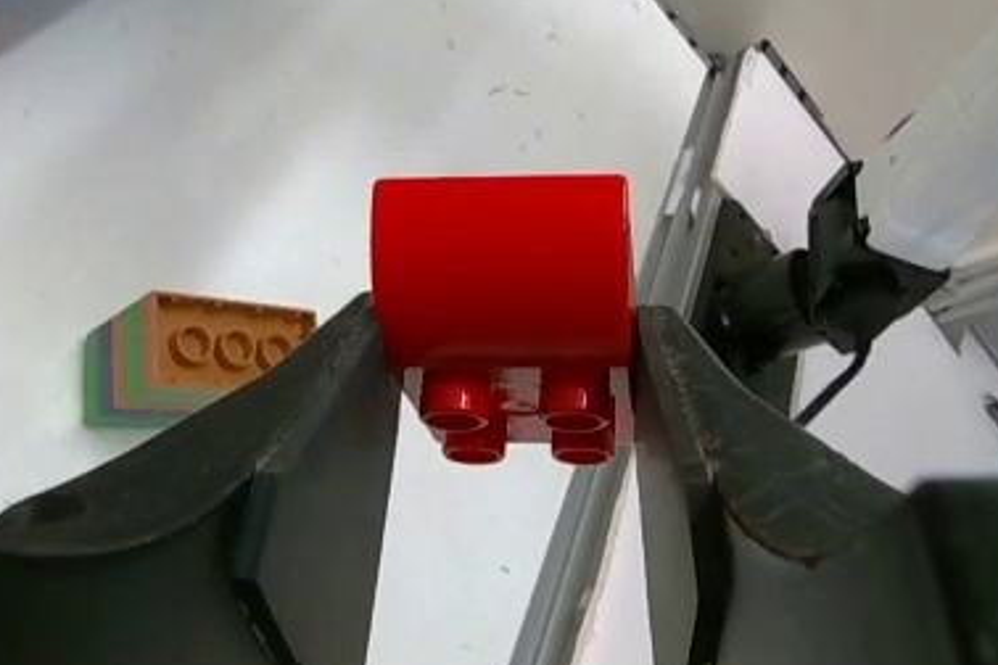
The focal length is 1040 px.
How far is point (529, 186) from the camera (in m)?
0.127
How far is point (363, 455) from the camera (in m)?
0.120
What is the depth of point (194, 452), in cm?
8.9
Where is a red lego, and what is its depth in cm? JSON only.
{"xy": [505, 302], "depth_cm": 12.7}
